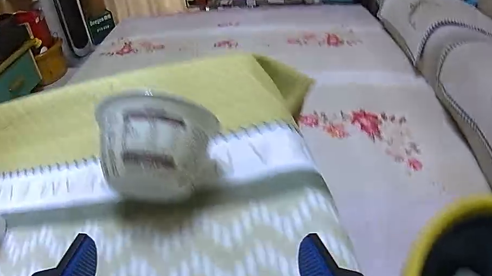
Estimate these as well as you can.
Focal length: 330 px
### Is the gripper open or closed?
It is open.

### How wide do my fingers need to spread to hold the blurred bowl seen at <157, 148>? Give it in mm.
74 mm

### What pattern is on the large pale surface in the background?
It has a floral pattern with clusters of flowers.

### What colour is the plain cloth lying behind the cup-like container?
The plain cloth is yellow.

